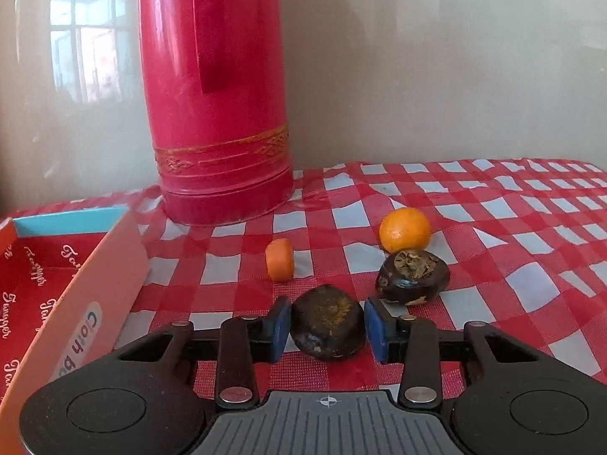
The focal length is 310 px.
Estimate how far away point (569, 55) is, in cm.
36.5
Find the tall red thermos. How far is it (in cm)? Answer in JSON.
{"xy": [215, 106], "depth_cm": 23.7}
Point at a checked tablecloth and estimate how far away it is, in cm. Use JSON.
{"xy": [538, 232], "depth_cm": 25.7}
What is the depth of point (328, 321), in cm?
13.3
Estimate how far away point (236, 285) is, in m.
0.215
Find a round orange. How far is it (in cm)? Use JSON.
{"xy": [405, 229], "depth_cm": 22.4}
